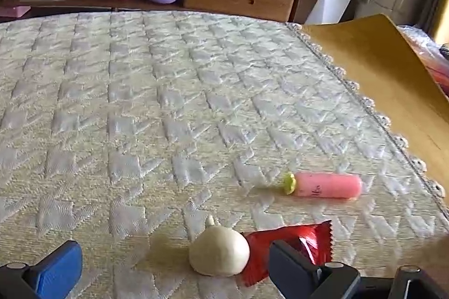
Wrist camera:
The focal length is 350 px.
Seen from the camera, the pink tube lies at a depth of 23 centimetres.
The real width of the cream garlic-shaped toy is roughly 3 centimetres.
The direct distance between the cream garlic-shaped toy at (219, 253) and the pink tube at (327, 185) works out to 10 centimetres.
